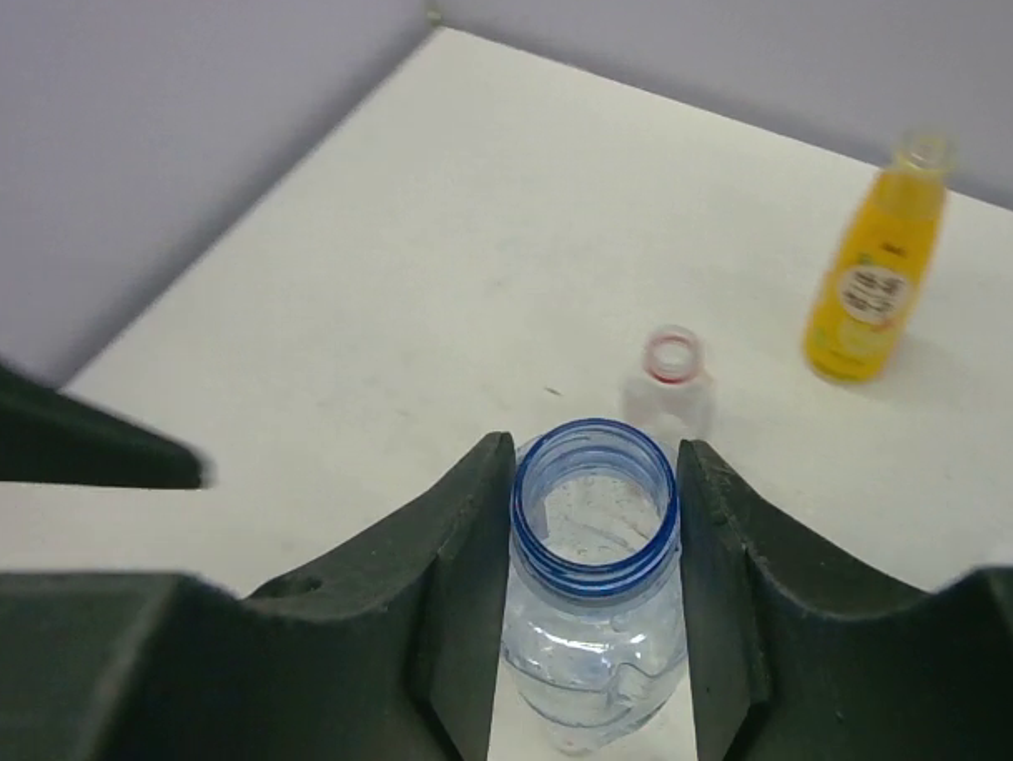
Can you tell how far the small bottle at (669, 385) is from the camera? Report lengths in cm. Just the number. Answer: 41.2
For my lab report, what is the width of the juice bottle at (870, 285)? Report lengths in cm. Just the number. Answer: 5.5
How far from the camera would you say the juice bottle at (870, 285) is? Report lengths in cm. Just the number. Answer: 47.3
